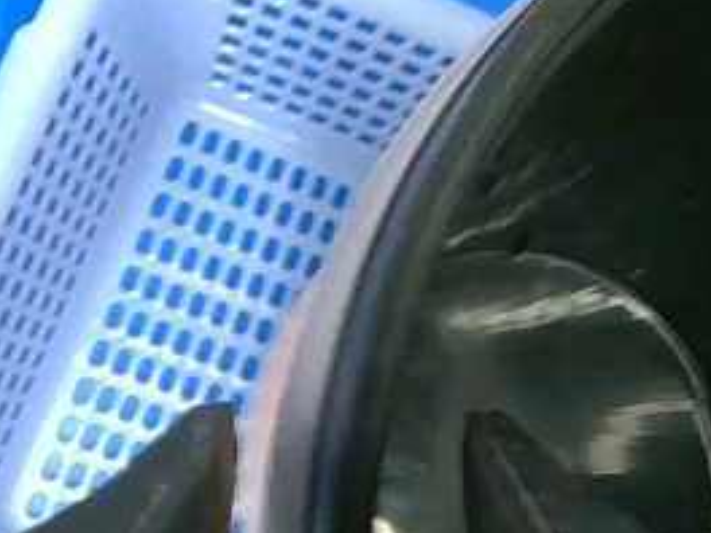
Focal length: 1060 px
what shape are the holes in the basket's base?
small rounded ovals
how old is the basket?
Can't tell its age from a photo.
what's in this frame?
A close wrist-camera view of a dark, shiny round container with a thick rim, beside a white plastic basket full of holes on a blue surface, with dark gripper fingers at the bottom edge.
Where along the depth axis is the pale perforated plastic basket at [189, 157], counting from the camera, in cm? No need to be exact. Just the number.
43
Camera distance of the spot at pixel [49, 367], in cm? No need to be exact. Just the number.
40
